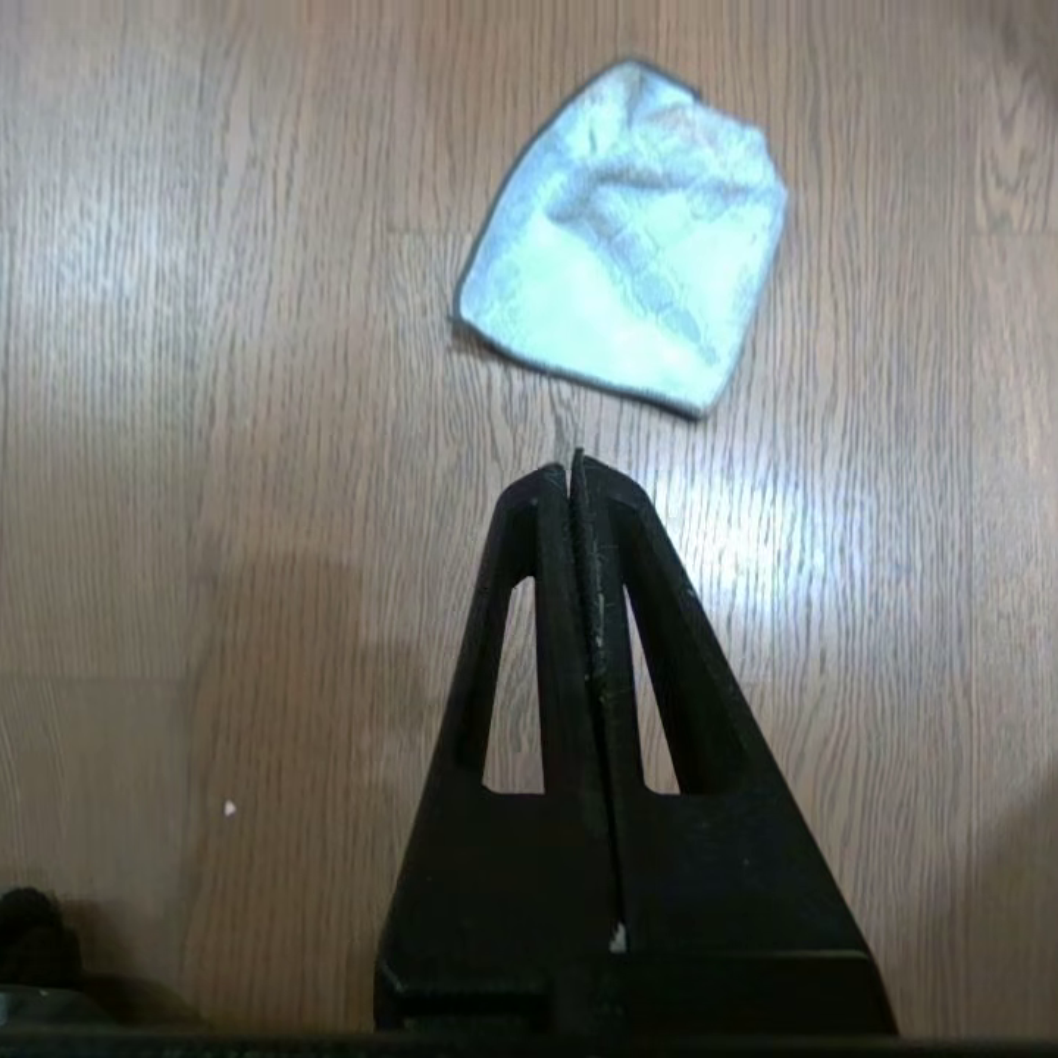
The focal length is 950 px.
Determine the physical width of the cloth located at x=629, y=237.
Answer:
17.6 cm wide.
